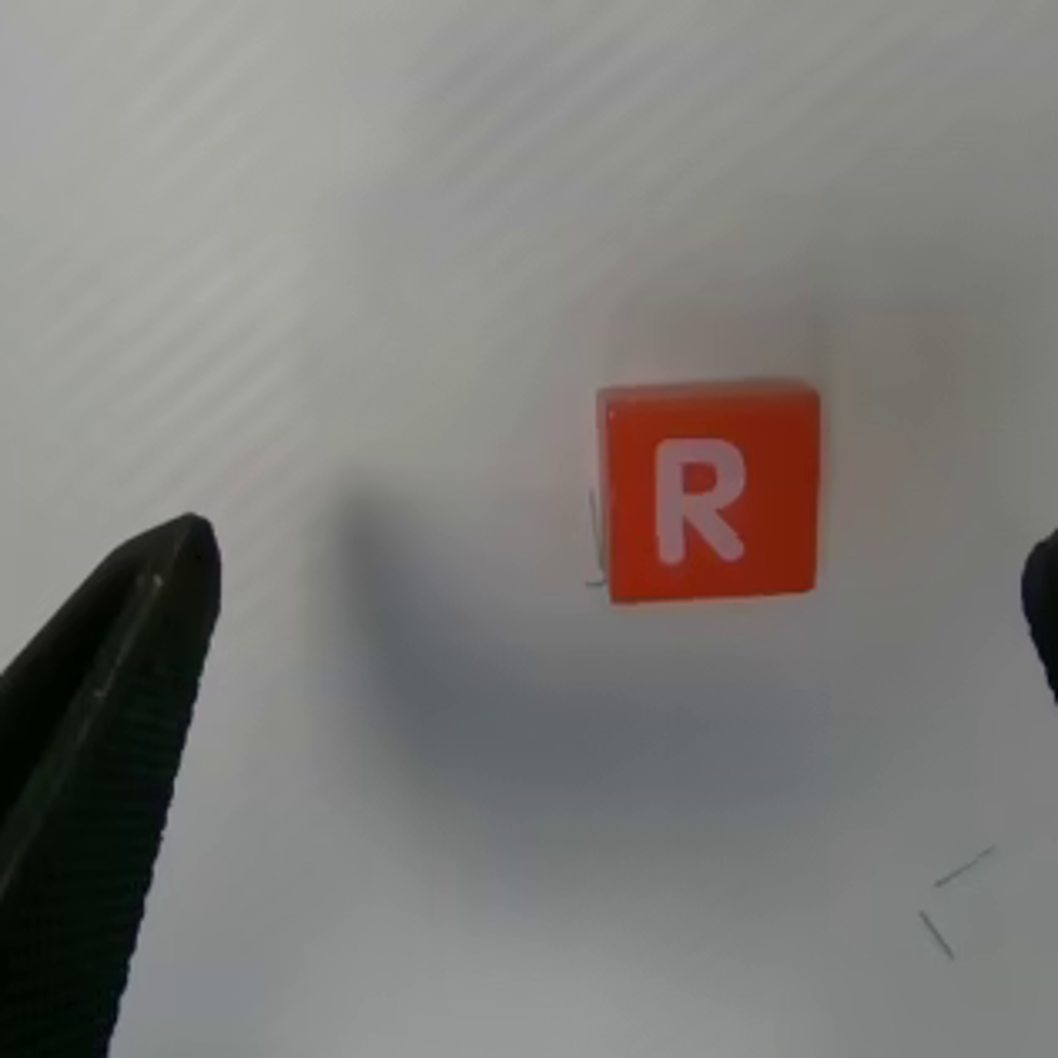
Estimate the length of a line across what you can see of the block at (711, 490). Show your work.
Physical span ≈ 3.0 cm
Edges: (602, 495), (817, 487)
Span in pixels = √((817 - 602)² + (495 - 487)²) = 215 px
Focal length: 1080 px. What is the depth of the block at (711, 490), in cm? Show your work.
Distance from the camera = focal length · physical span / span in pixels = 1080 · 3.0 / 215 = 15.1 cm
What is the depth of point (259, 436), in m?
0.162
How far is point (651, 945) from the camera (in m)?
0.192
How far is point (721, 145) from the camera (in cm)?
15.0
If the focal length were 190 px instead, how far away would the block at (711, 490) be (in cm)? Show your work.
Distance from the camera = focal length · physical span / span in pixels = 190 · 3.0 / 215 = 2.7 cm
